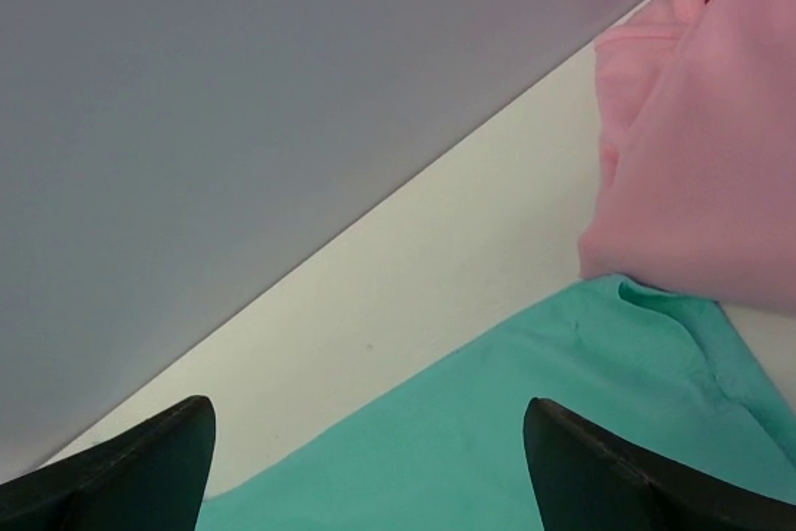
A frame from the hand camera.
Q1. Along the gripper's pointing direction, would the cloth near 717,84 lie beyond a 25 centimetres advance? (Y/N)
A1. N

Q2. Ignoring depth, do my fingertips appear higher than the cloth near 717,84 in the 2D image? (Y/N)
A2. N.

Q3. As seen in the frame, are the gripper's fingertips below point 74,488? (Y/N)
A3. N.

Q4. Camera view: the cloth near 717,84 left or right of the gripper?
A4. Right, as far as I can tell.

